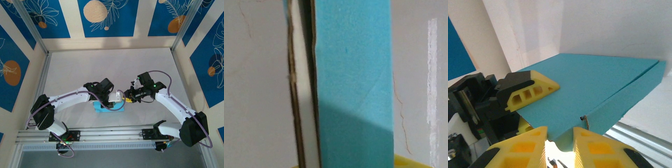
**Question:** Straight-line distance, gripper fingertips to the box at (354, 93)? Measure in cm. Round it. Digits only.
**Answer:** 5

